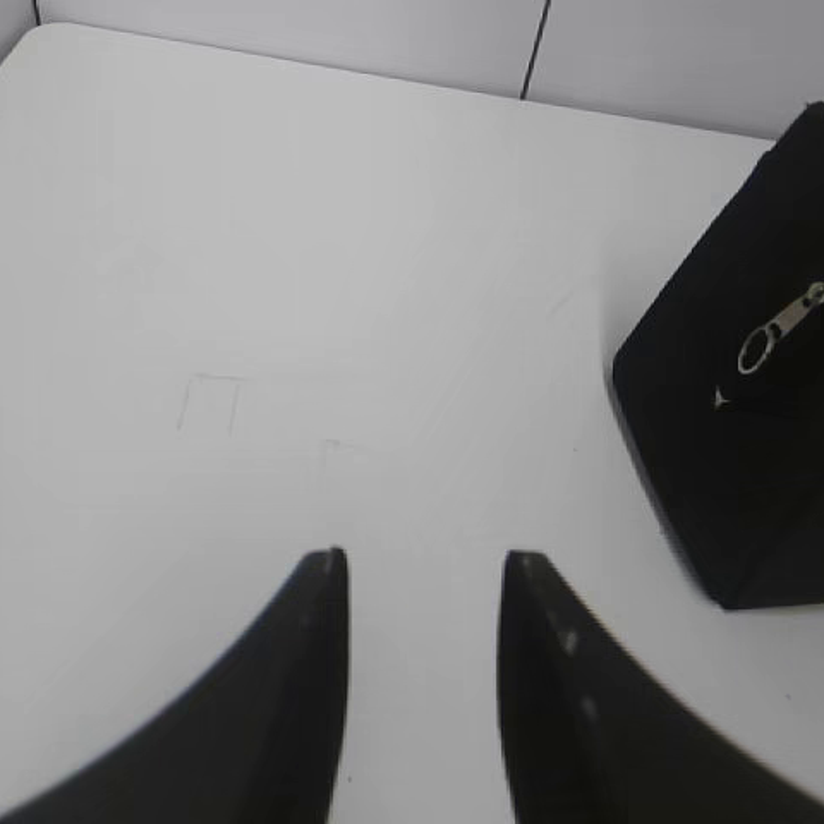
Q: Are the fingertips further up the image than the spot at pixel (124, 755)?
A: Yes.
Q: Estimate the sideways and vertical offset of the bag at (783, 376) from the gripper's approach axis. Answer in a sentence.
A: Move 6.0 inches right and 1.9 inches down.
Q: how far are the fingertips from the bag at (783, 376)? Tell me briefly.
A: Something like 11.2 inches.
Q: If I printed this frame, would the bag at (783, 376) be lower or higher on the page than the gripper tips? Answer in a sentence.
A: In the frame, the bag at (783, 376) appears higher than the gripper tips.
